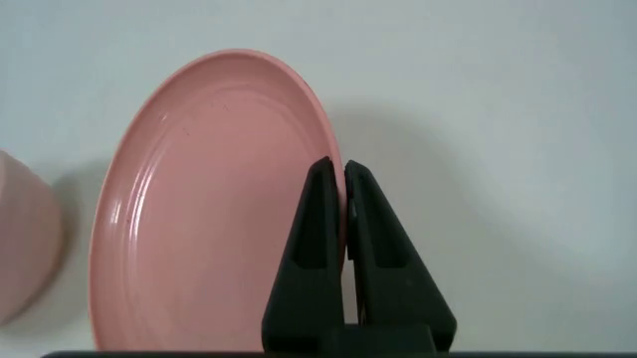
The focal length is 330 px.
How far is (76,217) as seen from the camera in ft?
0.894

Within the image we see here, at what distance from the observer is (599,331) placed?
13.2cm

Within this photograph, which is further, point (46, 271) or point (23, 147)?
point (23, 147)

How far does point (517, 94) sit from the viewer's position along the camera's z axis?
7.45 inches

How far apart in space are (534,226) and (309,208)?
0.408ft

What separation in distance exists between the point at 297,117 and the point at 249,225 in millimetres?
54

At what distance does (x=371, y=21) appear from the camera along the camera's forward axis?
10.13 inches

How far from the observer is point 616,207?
14.8 cm

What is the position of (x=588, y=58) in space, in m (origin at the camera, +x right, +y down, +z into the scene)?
(0.157, -0.070, 0.184)

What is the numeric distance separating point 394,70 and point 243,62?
4.83 inches

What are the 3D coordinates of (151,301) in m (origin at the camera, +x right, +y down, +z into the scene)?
(-0.086, 0.064, 0.170)

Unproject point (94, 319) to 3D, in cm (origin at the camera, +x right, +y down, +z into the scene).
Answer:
(-11.5, 7.2, 16.8)

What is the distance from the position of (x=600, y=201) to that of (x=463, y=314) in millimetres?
84

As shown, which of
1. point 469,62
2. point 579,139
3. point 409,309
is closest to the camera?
point 409,309

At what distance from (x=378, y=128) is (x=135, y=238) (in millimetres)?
159

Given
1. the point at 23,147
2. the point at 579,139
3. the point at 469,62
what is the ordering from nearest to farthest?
the point at 579,139
the point at 469,62
the point at 23,147

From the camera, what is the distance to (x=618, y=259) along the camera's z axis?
0.140 meters

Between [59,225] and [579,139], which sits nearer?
[579,139]

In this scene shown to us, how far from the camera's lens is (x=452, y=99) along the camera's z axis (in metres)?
0.202

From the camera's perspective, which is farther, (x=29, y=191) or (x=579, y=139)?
(x=29, y=191)

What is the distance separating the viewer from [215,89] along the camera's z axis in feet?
0.535

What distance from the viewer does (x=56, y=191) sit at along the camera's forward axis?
0.979 feet

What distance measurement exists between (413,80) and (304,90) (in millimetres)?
126
